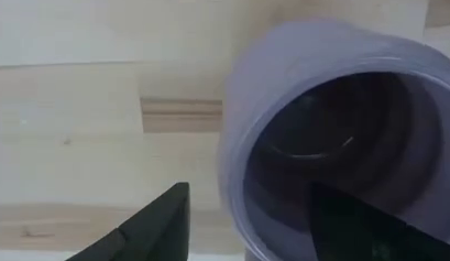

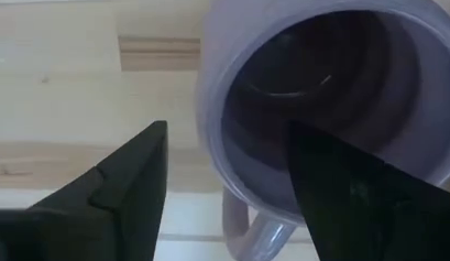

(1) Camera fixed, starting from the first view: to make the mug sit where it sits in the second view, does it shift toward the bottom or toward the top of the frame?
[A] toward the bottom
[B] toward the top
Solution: B
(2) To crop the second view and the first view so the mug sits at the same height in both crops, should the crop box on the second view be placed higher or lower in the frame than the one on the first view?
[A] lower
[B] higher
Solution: B
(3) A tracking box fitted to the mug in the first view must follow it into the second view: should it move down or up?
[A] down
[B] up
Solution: B
